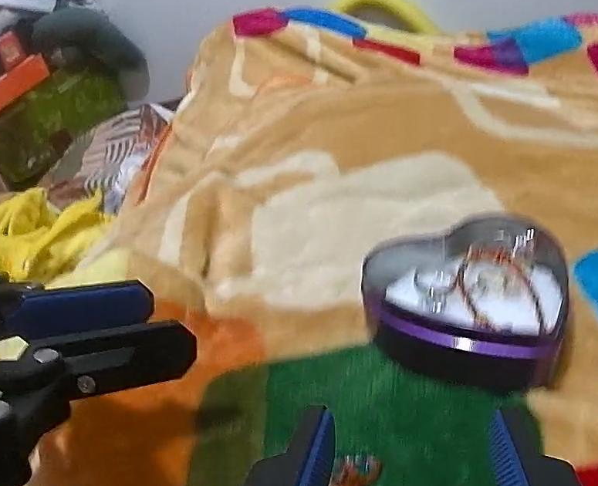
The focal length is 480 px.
between the spot at (248, 396) and the spot at (273, 163) which is further from camera
the spot at (273, 163)
Say how far the spot at (248, 396) is from the heart-shaped jewelry tin near (467, 298). Use inches. Round it.
around 4 inches
Please tell me the depth of the heart-shaped jewelry tin near (467, 298) as seen from the camera. Use inches. Round it.
around 8 inches
Camera-to-spot at (149, 195) range (inches)? Round it.
around 25 inches
